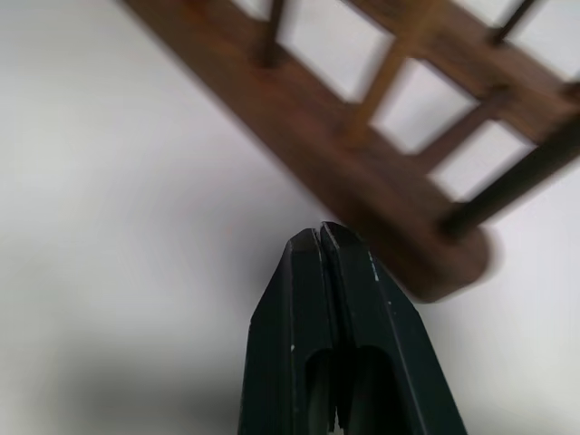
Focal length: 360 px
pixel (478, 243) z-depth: 9.6 centimetres
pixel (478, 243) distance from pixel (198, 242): 7.7 centimetres
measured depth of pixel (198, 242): 10.2 centimetres
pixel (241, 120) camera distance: 12.4 centimetres
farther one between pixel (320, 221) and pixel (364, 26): pixel (364, 26)
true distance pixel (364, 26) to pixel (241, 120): 8.8 centimetres
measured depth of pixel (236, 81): 11.7 centimetres
